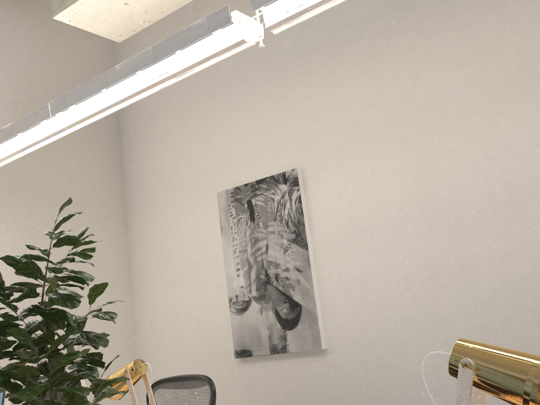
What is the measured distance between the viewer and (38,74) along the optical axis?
4789 mm

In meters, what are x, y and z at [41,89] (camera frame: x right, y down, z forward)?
(-1.78, -0.88, 4.78)

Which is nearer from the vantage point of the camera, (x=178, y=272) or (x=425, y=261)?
(x=425, y=261)

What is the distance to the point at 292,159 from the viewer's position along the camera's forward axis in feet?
13.6

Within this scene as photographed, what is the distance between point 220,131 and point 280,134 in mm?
575

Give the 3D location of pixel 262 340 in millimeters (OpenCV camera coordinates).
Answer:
(-47, 926, 4099)

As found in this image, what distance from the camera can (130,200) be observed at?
5.14 m

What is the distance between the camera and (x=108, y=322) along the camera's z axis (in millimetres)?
4792

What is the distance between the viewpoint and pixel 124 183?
521cm

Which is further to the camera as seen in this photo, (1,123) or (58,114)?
(1,123)

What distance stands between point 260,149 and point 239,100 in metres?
0.44

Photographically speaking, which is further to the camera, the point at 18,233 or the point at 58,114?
the point at 18,233

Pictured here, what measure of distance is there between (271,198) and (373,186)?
2.48 ft

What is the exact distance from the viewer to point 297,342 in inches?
155

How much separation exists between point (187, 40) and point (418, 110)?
66.2 inches

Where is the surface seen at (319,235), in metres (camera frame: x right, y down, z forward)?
(0.32, 0.22, 3.95)

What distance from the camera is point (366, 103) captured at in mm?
3817

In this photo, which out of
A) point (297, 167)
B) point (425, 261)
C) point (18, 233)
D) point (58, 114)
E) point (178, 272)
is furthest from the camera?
point (178, 272)

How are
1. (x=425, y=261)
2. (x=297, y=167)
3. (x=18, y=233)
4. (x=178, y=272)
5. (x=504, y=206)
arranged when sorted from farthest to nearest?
(x=178, y=272), (x=18, y=233), (x=297, y=167), (x=425, y=261), (x=504, y=206)

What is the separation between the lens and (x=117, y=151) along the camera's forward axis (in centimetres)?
524

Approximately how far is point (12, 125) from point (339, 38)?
81.8 inches

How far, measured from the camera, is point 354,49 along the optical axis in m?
3.90

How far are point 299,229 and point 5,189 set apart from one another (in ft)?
6.94
